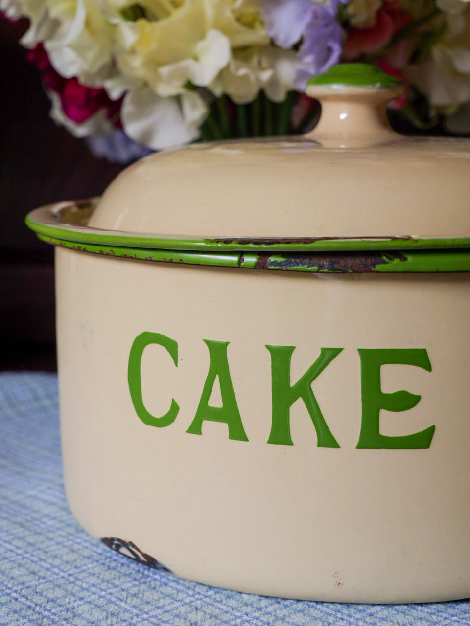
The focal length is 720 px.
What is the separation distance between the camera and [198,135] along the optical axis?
600 millimetres

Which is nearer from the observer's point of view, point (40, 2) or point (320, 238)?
point (320, 238)

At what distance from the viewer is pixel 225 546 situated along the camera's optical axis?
366mm

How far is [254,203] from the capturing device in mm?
346

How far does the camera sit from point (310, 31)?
20.1 inches

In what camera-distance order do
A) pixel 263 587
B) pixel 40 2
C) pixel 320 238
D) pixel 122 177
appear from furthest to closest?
pixel 40 2
pixel 122 177
pixel 263 587
pixel 320 238

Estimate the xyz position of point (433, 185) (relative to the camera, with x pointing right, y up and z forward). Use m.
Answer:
(0.09, 0.06, 0.34)

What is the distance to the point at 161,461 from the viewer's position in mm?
373

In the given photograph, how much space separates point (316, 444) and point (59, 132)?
64 cm

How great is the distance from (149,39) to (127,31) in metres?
0.02

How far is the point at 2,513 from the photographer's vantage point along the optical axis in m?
0.49

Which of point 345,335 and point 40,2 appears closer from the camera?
point 345,335

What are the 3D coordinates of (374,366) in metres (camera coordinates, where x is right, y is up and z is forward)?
(0.06, -0.02, 0.33)

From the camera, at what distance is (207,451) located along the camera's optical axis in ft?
1.17

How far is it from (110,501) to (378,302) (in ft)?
0.64

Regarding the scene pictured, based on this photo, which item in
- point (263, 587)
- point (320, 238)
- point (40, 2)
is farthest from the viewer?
point (40, 2)

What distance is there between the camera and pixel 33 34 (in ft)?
1.86

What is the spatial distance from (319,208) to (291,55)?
0.27 metres

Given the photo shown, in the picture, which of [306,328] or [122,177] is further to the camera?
[122,177]

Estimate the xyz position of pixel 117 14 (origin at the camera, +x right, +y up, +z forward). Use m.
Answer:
(-0.09, 0.22, 0.53)

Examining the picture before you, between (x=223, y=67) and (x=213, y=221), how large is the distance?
23cm

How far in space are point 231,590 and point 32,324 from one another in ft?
1.88

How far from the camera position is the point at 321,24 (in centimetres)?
51
